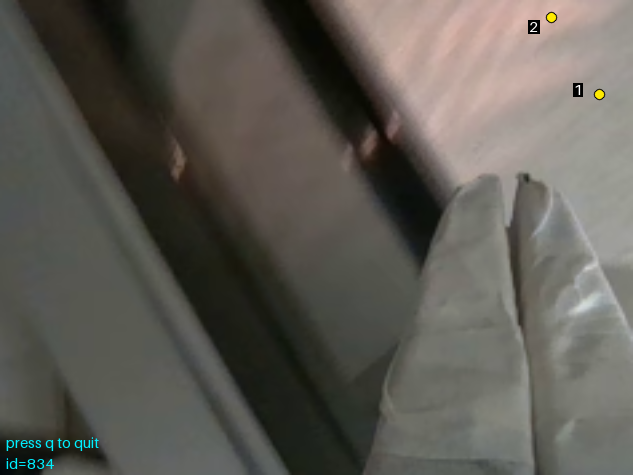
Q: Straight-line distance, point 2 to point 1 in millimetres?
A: About 49 mm
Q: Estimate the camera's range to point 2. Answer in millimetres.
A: About 340 mm
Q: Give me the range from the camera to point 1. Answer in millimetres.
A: About 334 mm
